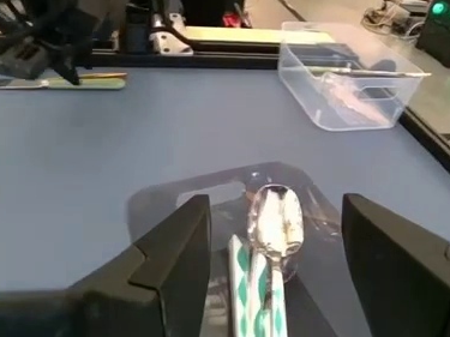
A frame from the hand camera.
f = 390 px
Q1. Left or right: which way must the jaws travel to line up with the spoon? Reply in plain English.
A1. Confirmed: right.

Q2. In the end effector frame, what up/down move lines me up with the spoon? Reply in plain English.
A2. 3.7 inches down relative to the gripper axis.

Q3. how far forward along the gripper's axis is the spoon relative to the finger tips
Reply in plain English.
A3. 6.2 inches in the pointing direction.

